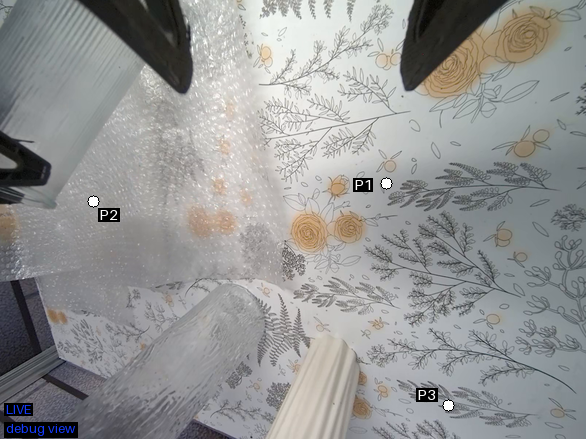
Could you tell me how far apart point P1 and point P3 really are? approximately 21.1 centimeters
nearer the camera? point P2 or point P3 point P3
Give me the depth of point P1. approximately 21.2 centimeters
